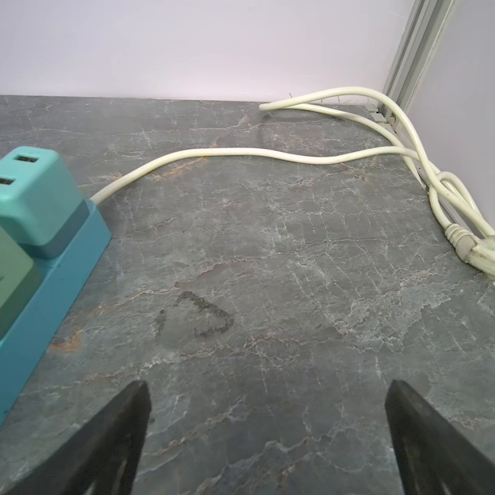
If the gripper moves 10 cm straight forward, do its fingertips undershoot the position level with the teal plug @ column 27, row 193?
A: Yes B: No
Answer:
B
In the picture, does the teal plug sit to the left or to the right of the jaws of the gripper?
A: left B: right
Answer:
A
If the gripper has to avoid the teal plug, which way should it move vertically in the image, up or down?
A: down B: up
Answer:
A
